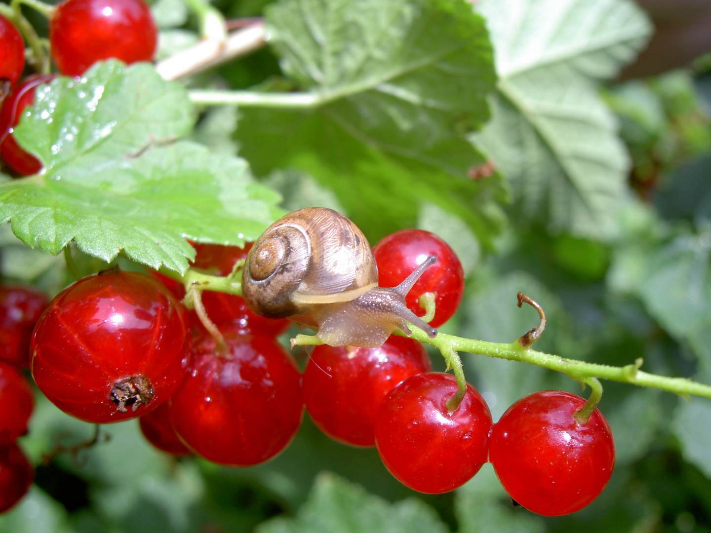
Question: What's the distance to the glossy red berry at (111,347) from the camera position, in cm? Roughly is fine.
Answer: Approximately 5 cm

Question: Tell me the distance between the camera and the brown dried stem tip at (74,447). I need it in cm. Roughly is fine.
Answer: Approximately 6 cm

Question: Distance between the dried blossom remnant on berry at (132,393) and the serrated green leaf at (102,120) please
I need it in cm. Roughly is fine.
Answer: Approximately 2 cm

Question: Estimate the distance between the camera and the dried blossom remnant on berry at (132,393). I need it in cm. Roughly is fine.
Answer: Approximately 6 cm

Question: Work out how far the serrated green leaf at (102,120) is from the camera's viewpoint. I need it in cm. Roughly is fine.
Answer: Approximately 7 cm

